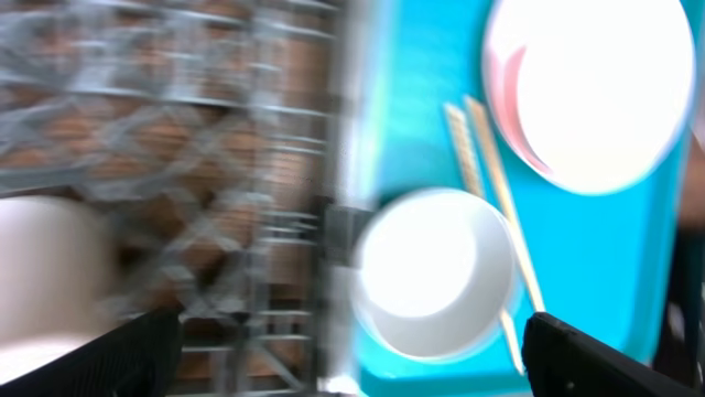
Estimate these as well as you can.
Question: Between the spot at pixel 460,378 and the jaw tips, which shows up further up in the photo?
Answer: the jaw tips

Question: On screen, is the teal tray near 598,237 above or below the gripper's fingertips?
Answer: above

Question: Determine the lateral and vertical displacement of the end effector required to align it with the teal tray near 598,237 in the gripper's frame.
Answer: right by 22.4 cm and down by 10.1 cm

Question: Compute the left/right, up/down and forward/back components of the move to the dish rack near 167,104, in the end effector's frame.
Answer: left by 12.0 cm, up by 2.6 cm and forward by 16.3 cm

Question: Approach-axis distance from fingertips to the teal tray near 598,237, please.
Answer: 20.5 cm

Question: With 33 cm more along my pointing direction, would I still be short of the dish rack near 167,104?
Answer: no

